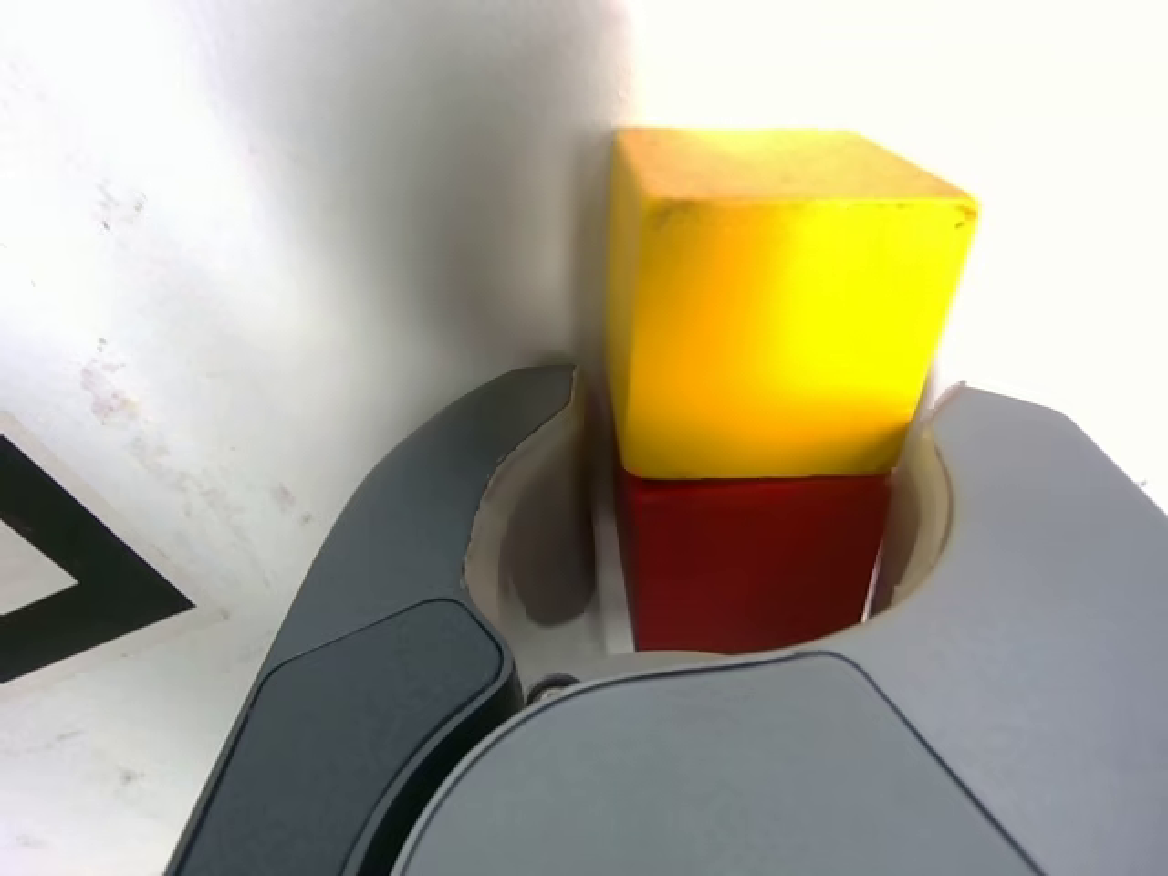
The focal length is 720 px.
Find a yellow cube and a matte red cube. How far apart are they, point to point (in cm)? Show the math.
Yellow cube: pixel (785, 263), depth: about 8.4 cm
Matte red cube: pixel (740, 566), depth: about 10.9 cm
Offset across the image: about 4.0 cm
Depth offset = 10.9 - 8.4 = 2.5 cm
Distance = sqrt(offset across the image^2 + depth offset^2) = sqrt(4.0^2 + 2.5^2) = 4.7 cm
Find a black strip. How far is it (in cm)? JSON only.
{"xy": [119, 594], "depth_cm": 16.5}
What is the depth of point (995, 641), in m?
0.060
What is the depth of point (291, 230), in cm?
12.0
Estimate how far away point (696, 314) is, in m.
0.088
